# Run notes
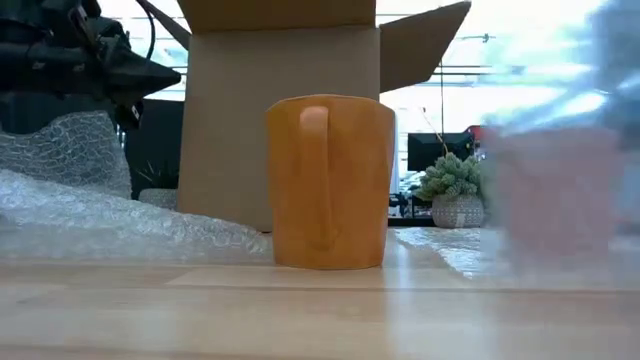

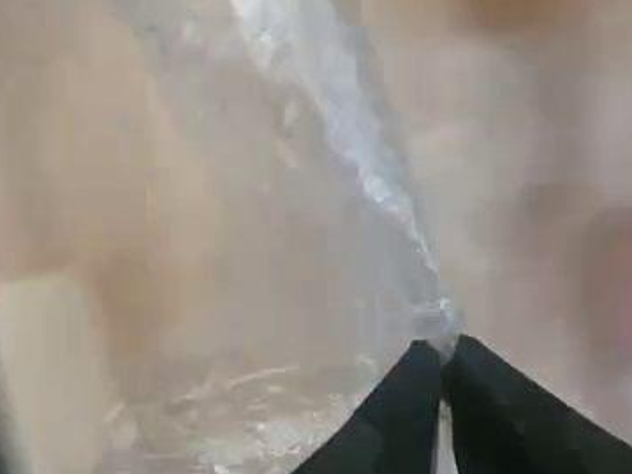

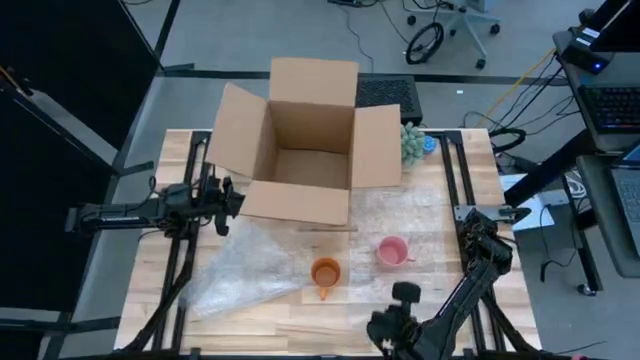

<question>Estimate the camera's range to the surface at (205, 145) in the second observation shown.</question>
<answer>0.211 metres</answer>
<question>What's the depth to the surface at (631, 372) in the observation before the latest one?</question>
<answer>0.209 metres</answer>
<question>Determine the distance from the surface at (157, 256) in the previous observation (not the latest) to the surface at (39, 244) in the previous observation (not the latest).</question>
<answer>0.038 metres</answer>
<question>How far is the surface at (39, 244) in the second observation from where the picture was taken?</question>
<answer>0.203 metres</answer>
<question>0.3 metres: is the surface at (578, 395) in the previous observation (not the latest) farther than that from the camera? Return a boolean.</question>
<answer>false</answer>
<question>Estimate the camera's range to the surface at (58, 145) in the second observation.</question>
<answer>0.205 metres</answer>
